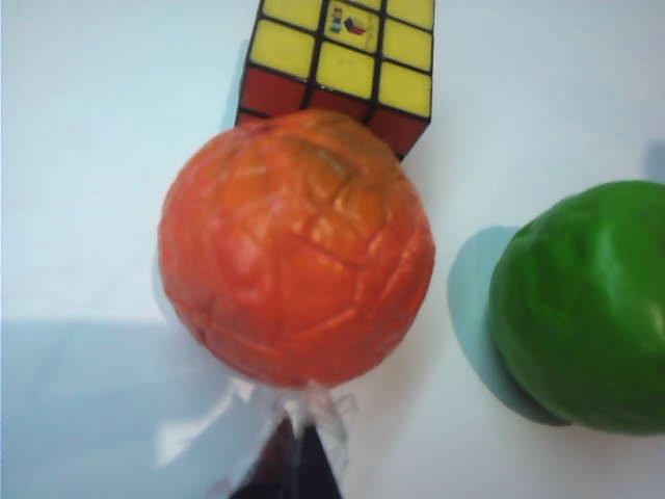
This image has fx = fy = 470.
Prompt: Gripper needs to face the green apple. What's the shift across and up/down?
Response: 3.0 inches right / 0.1 inches up

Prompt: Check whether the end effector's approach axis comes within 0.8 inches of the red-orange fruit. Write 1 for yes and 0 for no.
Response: 0

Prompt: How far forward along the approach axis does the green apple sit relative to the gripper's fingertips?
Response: 1.7 inches

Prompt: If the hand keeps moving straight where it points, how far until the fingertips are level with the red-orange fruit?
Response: 0.8 inches

